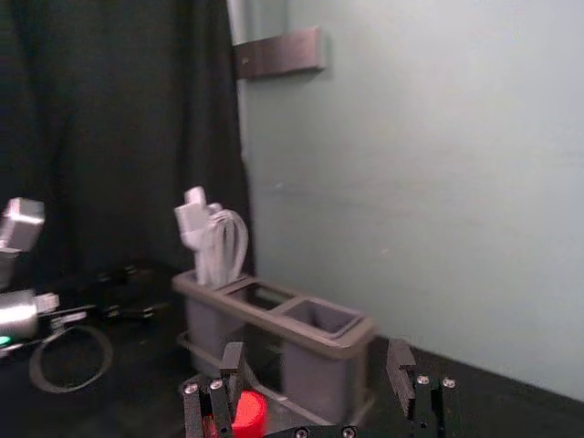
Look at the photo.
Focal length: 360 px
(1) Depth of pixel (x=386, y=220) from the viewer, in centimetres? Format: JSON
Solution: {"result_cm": 86.7}
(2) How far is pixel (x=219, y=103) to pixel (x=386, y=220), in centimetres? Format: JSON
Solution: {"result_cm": 54.4}
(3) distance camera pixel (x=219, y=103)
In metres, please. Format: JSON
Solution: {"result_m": 0.980}
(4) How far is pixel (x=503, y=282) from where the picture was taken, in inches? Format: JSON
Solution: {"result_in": 29.2}
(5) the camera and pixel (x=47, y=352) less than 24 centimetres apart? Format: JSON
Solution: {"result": false}
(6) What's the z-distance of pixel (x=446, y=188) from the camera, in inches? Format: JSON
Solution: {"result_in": 30.3}
